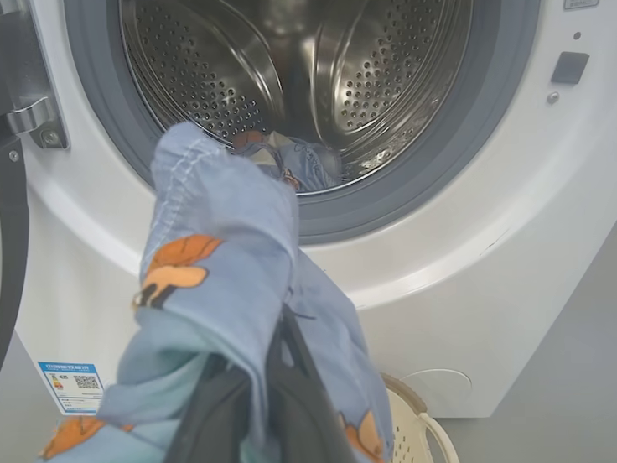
Q1. What is the depth value of the steel drum at (303, 50)?
A1. 564 mm.

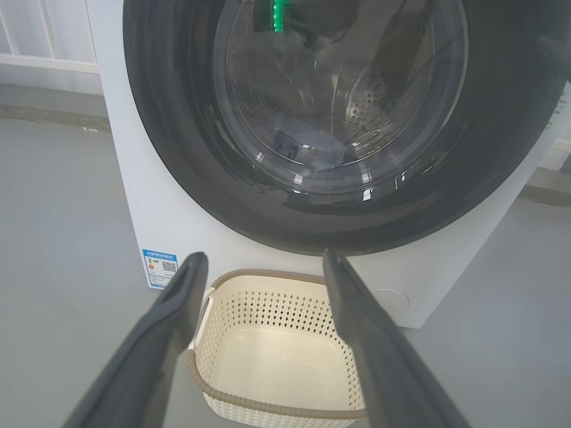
Q2. What is the depth value of the clothes at (309, 148)?
A2. 406 mm.

